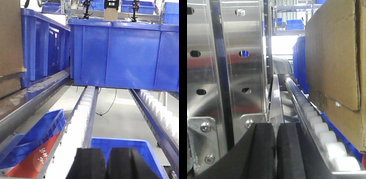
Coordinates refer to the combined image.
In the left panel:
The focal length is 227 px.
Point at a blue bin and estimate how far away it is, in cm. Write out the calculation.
Position in the image: (134, 49)
Edge pixels: (130, 88), (135, 22)
Apparent size = √((135 - 130)² + (88 - 22)²) = 66 px
True size ≈ 18.5 cm
Distance = focal length × true size / apparent size = 227 × 18.5 / 66 = 63.6 cm
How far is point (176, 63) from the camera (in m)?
0.644
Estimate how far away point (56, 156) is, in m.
0.249
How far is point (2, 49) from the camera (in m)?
0.395
